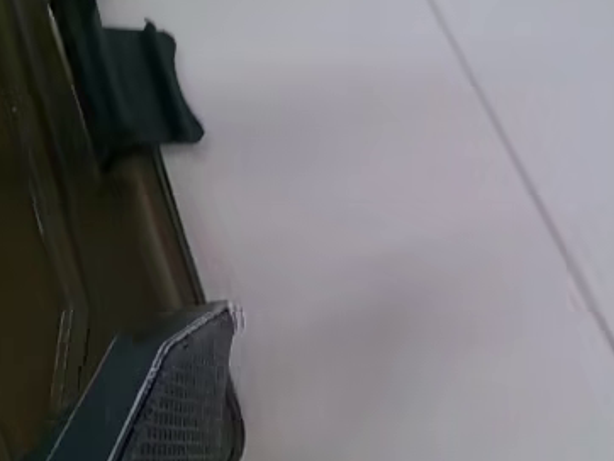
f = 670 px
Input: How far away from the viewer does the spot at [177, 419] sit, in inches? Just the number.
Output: 3.0
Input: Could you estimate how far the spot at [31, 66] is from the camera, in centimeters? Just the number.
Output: 18.0
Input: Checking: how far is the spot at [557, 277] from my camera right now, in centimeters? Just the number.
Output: 25.4
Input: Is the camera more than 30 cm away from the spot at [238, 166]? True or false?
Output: False.
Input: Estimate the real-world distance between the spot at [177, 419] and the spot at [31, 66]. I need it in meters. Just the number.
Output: 0.135
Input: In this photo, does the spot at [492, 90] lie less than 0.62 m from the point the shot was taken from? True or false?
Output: True.
